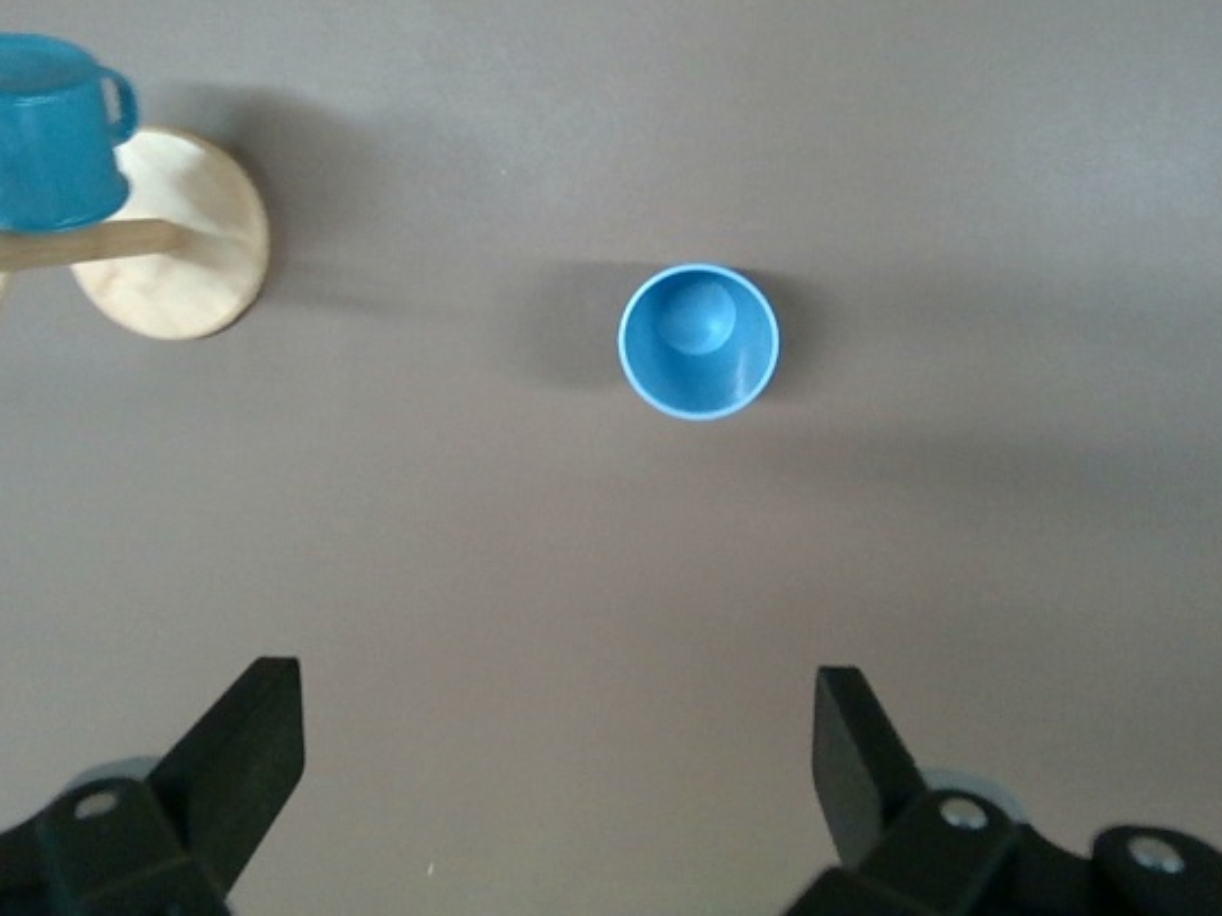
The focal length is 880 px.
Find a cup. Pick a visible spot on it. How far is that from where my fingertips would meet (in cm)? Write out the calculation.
Where the fingertips would meet: pixel (559, 715), depth ≈ 16.4 cm
Cup: pixel (34, 129), depth ≈ 38.9 cm
Forward = object depth - fingertip depth = 38.9 - 16.4 = 22.5 cm
Right of the fingertips ≈ -25.1 cm
Down from the fingertips ≈ -17.8 cm
Distance = √(forward² + right² + down²) = √(22.5² + (-25.1)² + (-17.8)²) = 38.1 cm
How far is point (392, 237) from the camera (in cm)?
54.1
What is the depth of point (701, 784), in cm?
60.9
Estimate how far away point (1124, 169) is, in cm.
50.0
